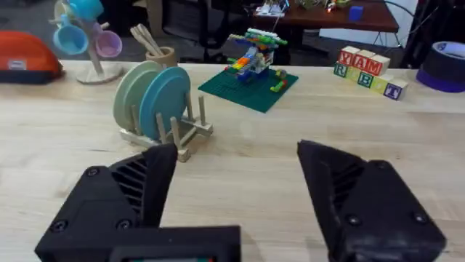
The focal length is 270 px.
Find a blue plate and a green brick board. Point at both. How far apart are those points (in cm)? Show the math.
Blue plate: at (163, 100), depth ≈ 37.3 cm
Green brick board: at (251, 94), depth ≈ 54.1 cm
Offset in the image plane ≈ 13.5 cm
Depth offset = 54.1 - 37.3 = 16.8 cm
Total distance = √(offset in the image plane² + depth offset²) = √(13.5² + 16.8²) = 21.6 cm
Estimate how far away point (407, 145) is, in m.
0.423
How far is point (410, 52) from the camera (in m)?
2.158
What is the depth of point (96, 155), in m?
0.409
